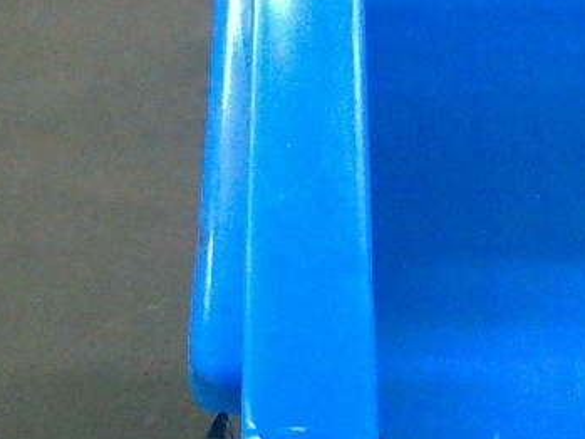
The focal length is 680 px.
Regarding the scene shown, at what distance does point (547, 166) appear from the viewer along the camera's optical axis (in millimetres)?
280

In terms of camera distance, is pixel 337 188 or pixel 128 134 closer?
pixel 337 188

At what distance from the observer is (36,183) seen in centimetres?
51.9

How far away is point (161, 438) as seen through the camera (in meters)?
0.33

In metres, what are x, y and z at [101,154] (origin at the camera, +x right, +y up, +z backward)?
(-0.142, 0.048, -0.500)

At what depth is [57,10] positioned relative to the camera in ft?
2.24

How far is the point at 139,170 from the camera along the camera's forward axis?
1.522 ft

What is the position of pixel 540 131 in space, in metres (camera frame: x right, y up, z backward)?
(0.098, 0.034, -0.286)

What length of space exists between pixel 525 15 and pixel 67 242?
0.33 meters

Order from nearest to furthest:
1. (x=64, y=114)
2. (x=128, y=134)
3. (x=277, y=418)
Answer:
(x=277, y=418), (x=128, y=134), (x=64, y=114)

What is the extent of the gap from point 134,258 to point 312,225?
40.5 centimetres

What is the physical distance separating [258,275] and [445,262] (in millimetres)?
190

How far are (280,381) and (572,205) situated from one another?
9.04 inches

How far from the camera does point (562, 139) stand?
0.28 m

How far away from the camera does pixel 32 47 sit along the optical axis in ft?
2.17

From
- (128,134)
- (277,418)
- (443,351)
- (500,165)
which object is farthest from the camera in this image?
(128,134)

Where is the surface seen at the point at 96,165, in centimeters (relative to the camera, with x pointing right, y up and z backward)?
(-14.6, 4.1, -49.9)

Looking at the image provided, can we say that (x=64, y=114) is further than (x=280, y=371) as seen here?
Yes

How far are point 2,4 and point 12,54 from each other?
83mm

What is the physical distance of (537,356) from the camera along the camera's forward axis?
245 millimetres

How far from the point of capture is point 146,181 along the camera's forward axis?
17.87 inches

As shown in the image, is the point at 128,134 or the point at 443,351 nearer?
the point at 443,351

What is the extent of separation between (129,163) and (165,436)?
0.21m
